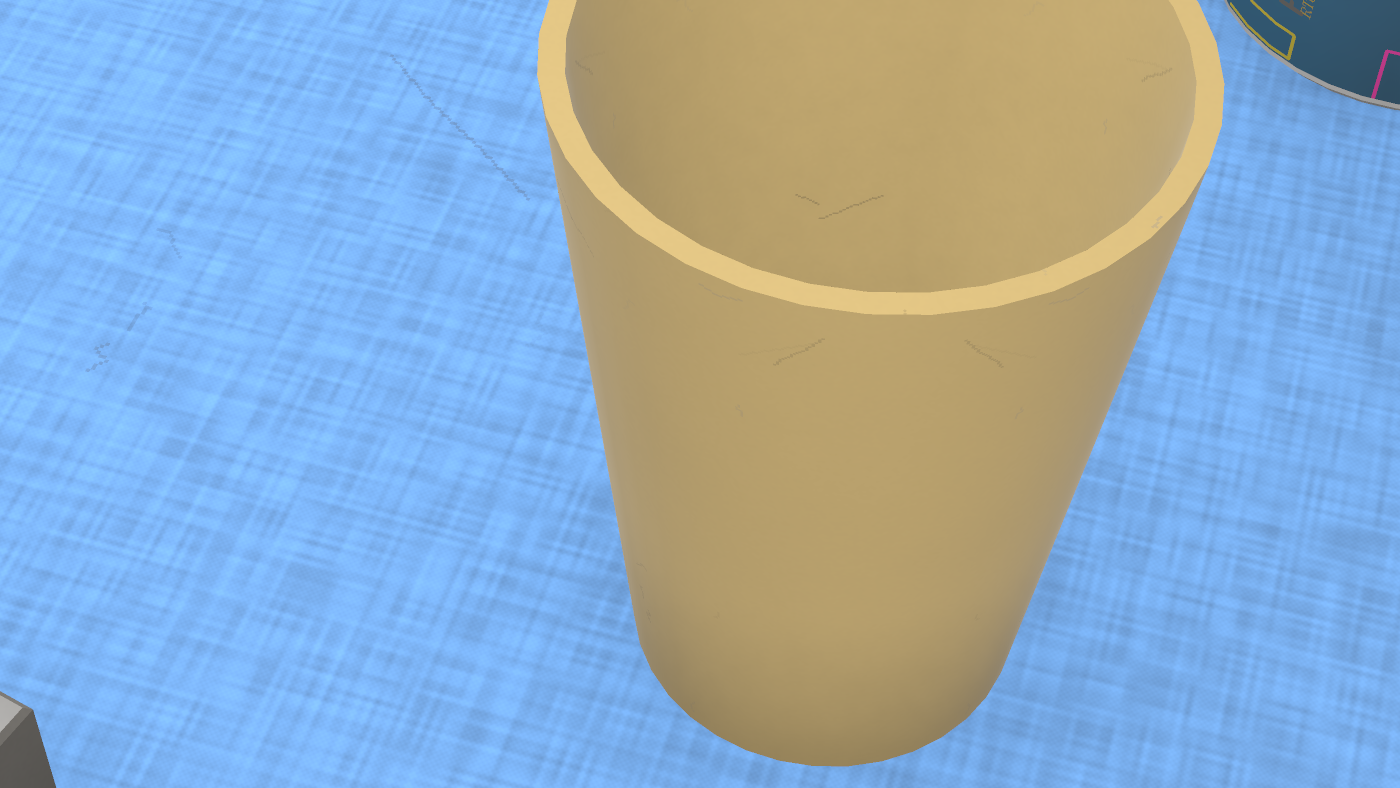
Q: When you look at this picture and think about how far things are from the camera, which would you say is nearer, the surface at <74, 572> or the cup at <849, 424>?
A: cup at <849, 424>
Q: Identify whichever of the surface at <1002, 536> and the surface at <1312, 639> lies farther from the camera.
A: surface at <1312, 639>
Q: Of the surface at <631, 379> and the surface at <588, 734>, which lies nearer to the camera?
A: surface at <631, 379>
